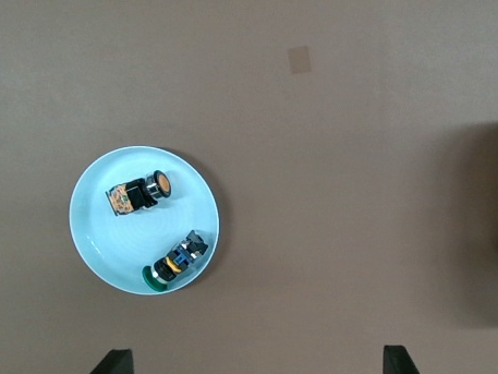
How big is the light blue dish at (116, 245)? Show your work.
Real size ≈ 18.5 cm
Opposite edges: (70, 220), (218, 220)
Apparent size = 218 - 70 = 148 px
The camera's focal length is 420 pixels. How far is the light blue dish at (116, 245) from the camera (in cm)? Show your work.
Distance from the camera = focal length * real size / apparent size = 420 * 18.5 / 148 = 52.5 cm
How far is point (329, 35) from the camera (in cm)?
48.5
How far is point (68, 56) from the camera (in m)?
0.505
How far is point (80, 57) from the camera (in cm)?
50.5
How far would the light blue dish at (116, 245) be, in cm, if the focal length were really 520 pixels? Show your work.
Distance from the camera = focal length * real size / apparent size = 520 * 18.5 / 148 = 65.0 cm
